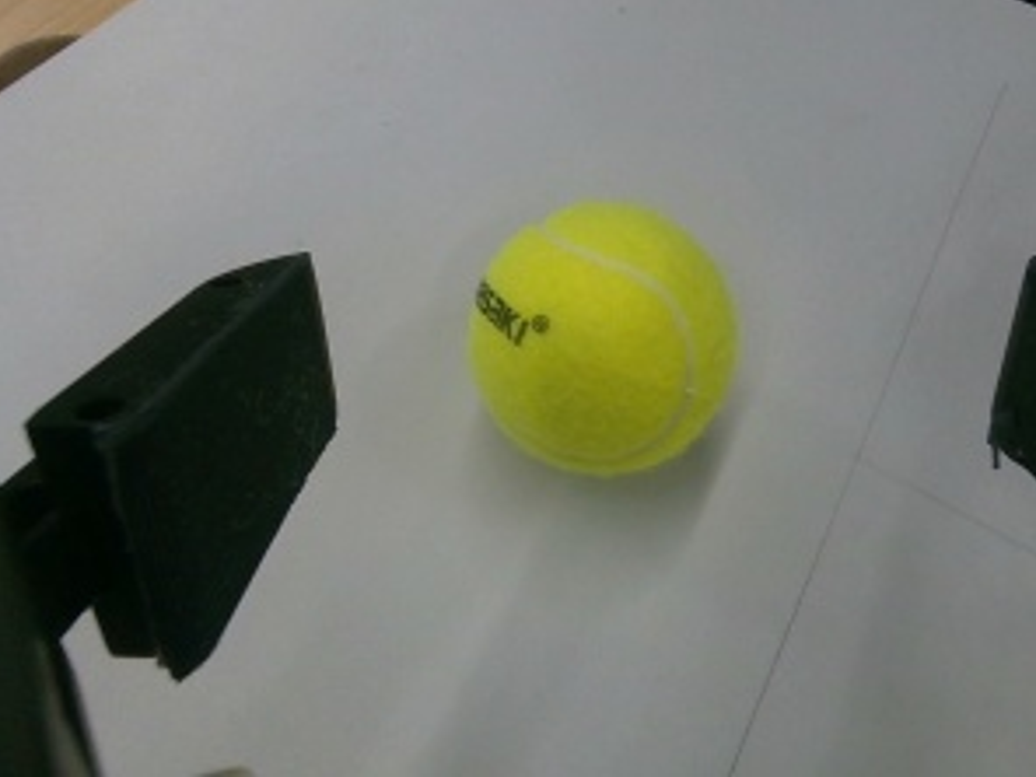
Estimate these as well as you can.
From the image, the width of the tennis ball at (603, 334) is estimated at 6 cm.
